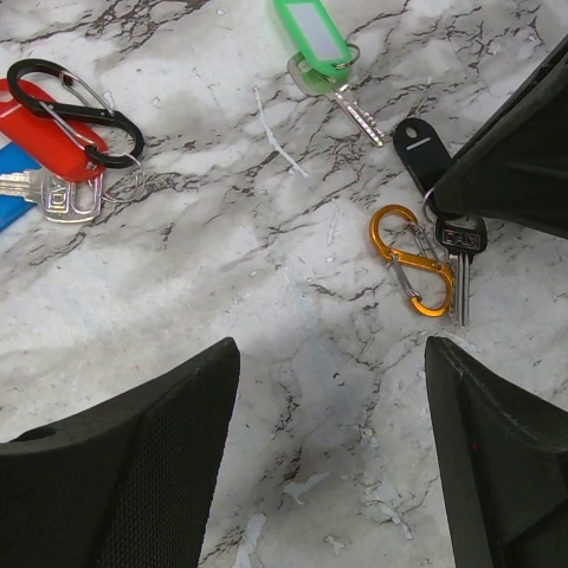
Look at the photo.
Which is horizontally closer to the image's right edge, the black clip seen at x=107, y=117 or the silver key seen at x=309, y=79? The silver key
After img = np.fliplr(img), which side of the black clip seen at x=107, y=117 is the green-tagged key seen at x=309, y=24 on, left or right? Left
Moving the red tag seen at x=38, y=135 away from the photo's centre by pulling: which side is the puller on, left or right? Left
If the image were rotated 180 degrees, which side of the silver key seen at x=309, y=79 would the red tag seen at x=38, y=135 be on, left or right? Right
